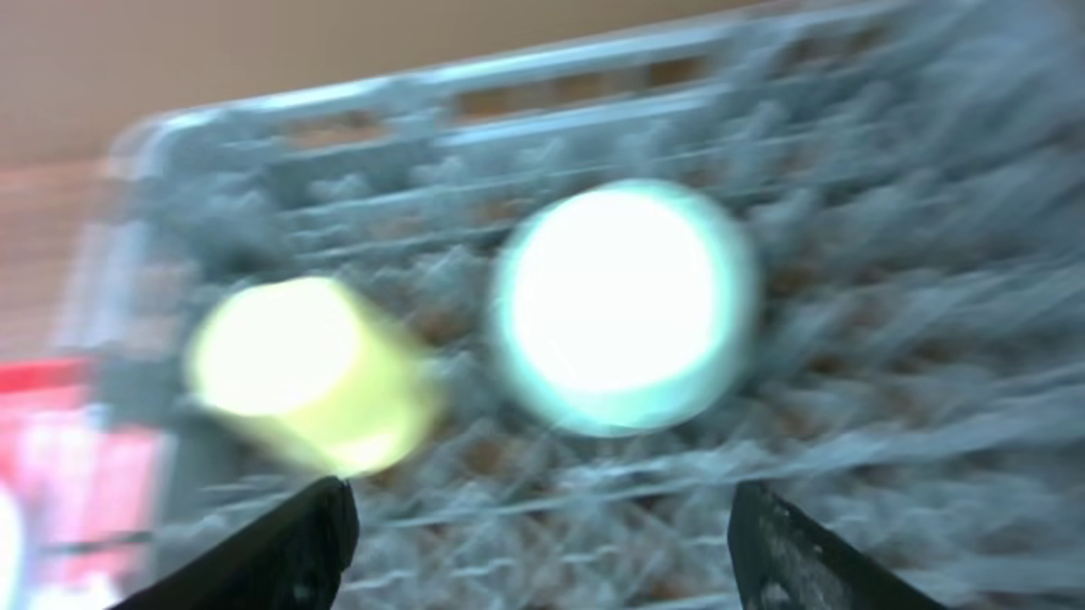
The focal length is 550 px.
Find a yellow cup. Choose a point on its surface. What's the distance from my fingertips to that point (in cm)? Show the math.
Where the fingertips would meet: pixel (536, 504), depth ≈ 9.5 cm
Yellow cup: pixel (314, 373), depth ≈ 20.8 cm
Forward = object depth - fingertip depth = 20.8 - 9.5 = 11.3 cm
Right of the fingertips ≈ -8.4 cm
Down from the fingertips ≈ -0.8 cm
Distance = √(forward² + right² + down²) = √(11.3² + (-8.4)² + (-0.8)²) = 14.1 cm
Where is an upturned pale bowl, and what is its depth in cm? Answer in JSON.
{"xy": [626, 305], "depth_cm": 22.9}
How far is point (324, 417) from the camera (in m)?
0.222
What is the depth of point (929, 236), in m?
0.302
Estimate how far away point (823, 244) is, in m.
0.313
